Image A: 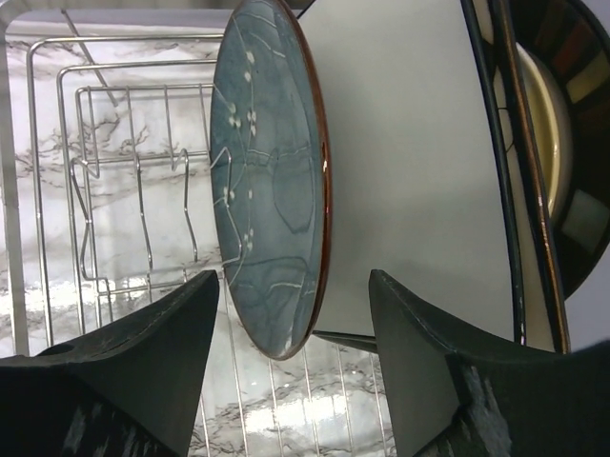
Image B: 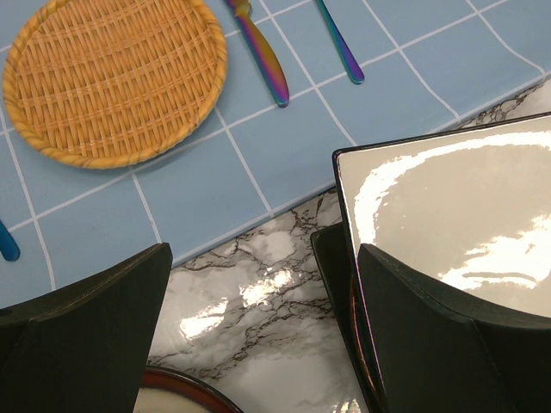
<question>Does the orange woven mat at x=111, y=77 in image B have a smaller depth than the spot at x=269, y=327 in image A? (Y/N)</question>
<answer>N</answer>
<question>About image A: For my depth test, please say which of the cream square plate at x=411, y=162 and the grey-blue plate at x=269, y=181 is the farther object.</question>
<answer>the grey-blue plate</answer>
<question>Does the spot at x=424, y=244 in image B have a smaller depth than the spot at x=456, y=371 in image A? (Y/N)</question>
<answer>N</answer>
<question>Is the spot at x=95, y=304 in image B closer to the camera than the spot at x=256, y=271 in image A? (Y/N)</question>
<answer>Y</answer>
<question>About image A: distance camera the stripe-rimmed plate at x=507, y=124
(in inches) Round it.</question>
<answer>approx. 6 in</answer>
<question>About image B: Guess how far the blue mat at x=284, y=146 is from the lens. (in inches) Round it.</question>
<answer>approx. 10 in</answer>
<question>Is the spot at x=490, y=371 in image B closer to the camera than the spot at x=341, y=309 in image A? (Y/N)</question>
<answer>Y</answer>
